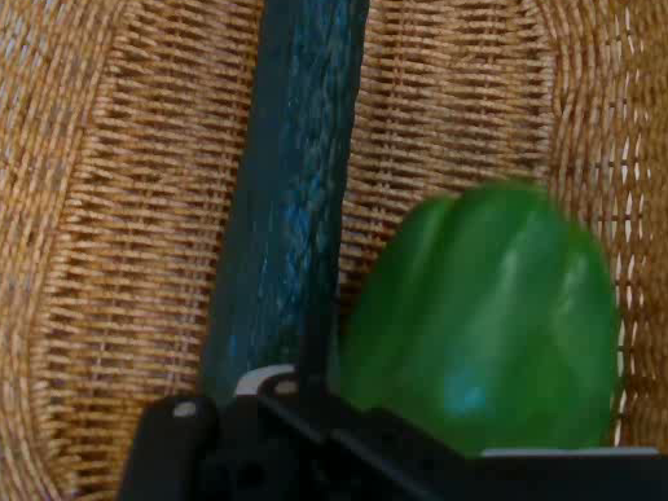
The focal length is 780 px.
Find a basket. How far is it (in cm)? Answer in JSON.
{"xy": [563, 29], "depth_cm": 29.3}
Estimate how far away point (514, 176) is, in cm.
28.3
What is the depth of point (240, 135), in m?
0.29
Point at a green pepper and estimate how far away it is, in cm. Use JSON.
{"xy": [480, 335], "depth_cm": 20.4}
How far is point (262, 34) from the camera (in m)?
0.26
